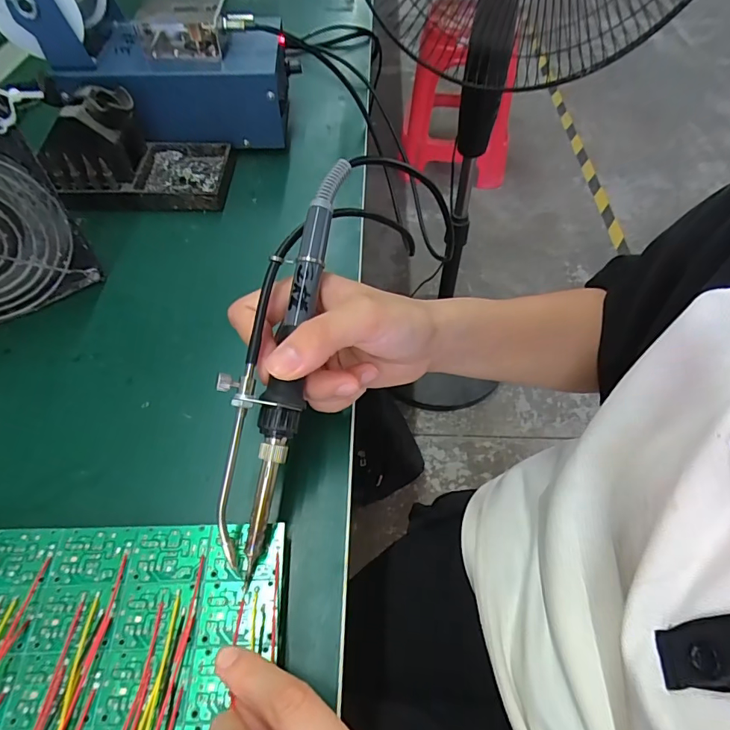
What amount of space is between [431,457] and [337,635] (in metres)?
0.88

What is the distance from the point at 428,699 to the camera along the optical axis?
1.055ft

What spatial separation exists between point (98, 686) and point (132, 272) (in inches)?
10.17

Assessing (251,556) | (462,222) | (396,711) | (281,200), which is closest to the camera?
(251,556)

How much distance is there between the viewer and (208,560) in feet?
0.70

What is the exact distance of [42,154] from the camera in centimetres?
34.6

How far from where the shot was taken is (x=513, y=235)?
5.064 ft

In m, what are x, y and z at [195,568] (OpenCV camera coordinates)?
(-0.078, 0.094, 0.213)

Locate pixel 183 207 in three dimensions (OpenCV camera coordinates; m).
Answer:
(-0.148, -0.129, 0.378)

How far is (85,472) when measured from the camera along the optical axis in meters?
0.25

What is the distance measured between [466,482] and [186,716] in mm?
922

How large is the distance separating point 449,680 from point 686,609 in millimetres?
198

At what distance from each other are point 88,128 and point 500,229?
54.28 inches

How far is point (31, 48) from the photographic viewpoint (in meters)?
0.36

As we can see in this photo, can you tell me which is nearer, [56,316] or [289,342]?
[289,342]

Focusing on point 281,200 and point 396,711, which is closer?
point 396,711

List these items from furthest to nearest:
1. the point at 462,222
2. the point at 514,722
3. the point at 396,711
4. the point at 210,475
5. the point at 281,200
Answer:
1. the point at 462,222
2. the point at 281,200
3. the point at 396,711
4. the point at 514,722
5. the point at 210,475

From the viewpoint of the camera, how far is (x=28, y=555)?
21.3 cm

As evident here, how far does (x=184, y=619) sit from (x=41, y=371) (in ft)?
0.61

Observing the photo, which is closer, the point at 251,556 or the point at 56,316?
the point at 251,556

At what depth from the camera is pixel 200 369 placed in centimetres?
29.3

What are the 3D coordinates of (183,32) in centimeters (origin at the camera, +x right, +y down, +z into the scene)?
(-15.5, -28.5, 39.8)

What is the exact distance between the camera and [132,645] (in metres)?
0.20
